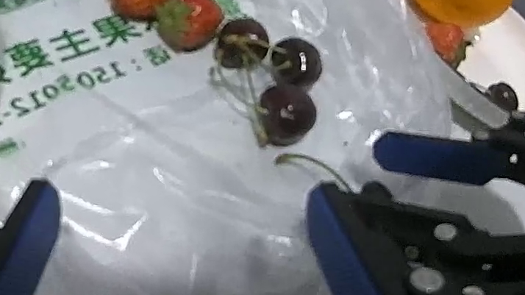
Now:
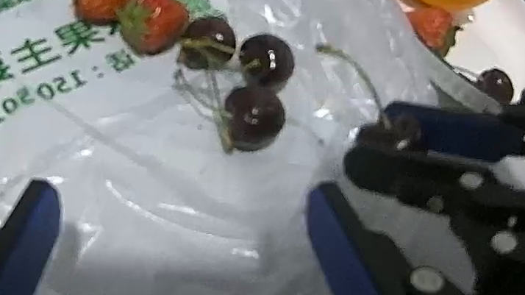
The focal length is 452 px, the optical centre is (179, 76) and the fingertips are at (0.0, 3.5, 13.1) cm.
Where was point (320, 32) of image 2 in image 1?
[345, 39]
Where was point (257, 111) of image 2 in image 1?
[292, 107]
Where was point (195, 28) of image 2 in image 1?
[230, 29]
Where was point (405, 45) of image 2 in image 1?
[424, 56]
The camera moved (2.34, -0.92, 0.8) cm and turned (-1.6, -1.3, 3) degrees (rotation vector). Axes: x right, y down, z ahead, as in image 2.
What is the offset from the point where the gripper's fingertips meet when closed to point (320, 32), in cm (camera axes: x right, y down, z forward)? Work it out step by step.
Match in image 1: (345, 39)
Lens distortion: too large to triangulate
Depth ≈ 23.2 cm
Right of the camera ≈ 7.5 cm
Down from the camera ≈ -2.4 cm
From the fingertips = (right, down, depth) − fingertips = (7.5, -2.4, 23.2) − (0.0, 3.5, 13.1) = (7.5, -5.9, 10.1) cm
Would the fingertips close on that exact spot? no
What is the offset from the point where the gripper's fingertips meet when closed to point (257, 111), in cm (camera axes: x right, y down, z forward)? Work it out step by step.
Match in image 1: (292, 107)
Lens distortion: small
Corrected for the turn = (292, 107) rotated by (1.6, 1.3, -3) degrees = (304, 88)
Parallax in x = 304 − 257 = 47 px
Pixels from centre = 304 − 179 = 125 px
Depth = (focal length × move right − pixels from centre × move ahead) ÷ parallax = (452 × 2.34 − 125 × 0.8) ÷ 47 = (1057.68 − 100) ÷ 47 = 957.68 ÷ 47 = 20.4 cm
Right of the camera = (x − centre x) × depth ÷ focal length = (257 − 179) × 20.4 ÷ 452 = 3.5 cm
Down from the camera = (y − centre y) × depth ÷ focal length = (111 − 76) × 20.4 ÷ 452 = 1.6 cm
From the fingertips = (right, down, depth) − fingertips = (3.5, 1.6, 20.4) − (0.0, 3.5, 13.1) = (3.5, -1.9, 7.3) cm
Would the fingertips close on that exact spot? no
